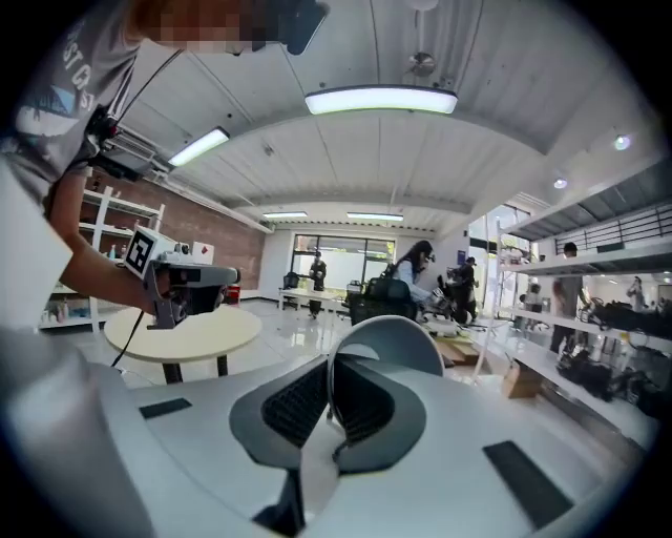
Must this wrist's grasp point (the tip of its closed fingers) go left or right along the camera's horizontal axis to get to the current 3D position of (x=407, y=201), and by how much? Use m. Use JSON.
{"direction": "right", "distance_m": 1.520}

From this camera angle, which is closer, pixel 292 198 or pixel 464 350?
pixel 464 350

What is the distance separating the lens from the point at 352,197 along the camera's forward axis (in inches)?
121.81

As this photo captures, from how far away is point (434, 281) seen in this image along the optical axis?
4466 millimetres

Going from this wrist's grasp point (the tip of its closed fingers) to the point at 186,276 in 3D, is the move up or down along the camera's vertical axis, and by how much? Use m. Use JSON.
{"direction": "up", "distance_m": 0.054}

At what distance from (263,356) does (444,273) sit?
5.248 m

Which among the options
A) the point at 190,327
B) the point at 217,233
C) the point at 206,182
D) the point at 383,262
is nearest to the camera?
the point at 190,327

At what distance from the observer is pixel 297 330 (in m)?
3.104

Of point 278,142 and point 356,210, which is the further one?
point 356,210

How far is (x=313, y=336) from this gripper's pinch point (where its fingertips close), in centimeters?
296.7

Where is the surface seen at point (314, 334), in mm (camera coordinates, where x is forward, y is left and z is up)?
(2995, 343, -1120)

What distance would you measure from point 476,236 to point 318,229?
5557 millimetres

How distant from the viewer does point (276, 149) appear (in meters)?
1.923

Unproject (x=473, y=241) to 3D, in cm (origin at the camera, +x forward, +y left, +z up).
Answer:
(435.4, -483.4, 123.6)

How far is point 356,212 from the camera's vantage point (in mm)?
3354

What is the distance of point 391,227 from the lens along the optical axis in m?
4.793

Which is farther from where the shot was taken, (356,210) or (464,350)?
(356,210)

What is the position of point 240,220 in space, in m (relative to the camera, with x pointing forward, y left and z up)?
(4.262, 2.734, 1.713)

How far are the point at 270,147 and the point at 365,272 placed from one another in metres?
4.221

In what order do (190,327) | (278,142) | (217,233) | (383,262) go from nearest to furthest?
(190,327) < (278,142) < (217,233) < (383,262)

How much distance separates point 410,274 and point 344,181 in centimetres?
219.4

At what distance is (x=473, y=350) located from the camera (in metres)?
1.996

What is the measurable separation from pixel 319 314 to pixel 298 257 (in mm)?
2210

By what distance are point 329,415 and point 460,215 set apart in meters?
4.247

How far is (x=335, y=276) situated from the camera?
5347mm

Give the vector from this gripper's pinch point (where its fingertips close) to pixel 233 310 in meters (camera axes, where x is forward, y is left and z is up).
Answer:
(1.128, 0.841, -0.234)

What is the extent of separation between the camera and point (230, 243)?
431.4 cm
